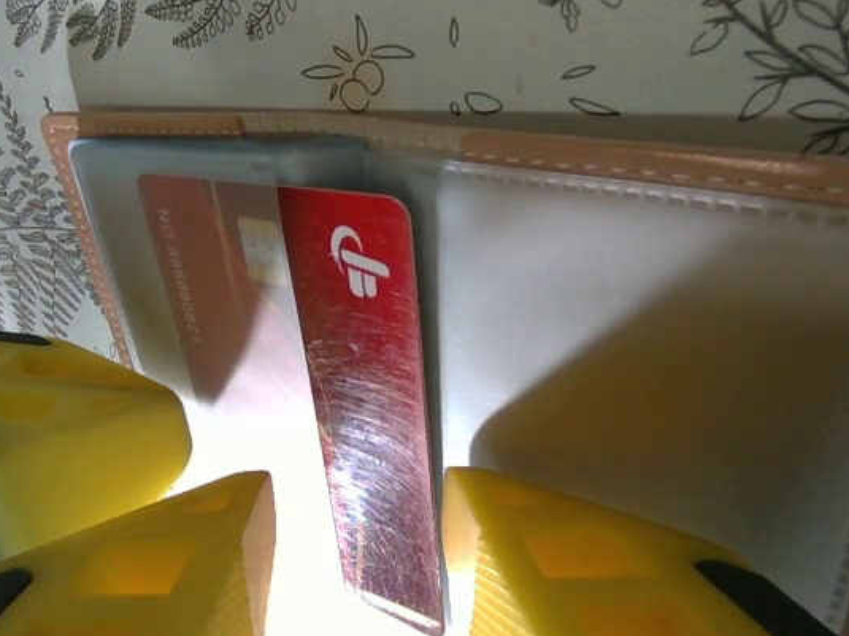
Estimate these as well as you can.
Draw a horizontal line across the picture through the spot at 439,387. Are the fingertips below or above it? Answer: below
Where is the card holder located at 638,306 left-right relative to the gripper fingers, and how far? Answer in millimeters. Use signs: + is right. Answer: +34
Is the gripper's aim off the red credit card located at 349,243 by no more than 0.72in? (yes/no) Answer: no
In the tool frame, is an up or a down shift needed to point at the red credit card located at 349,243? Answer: up
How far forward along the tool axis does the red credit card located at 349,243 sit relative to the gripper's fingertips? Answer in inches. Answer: 0.4
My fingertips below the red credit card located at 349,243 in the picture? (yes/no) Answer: yes
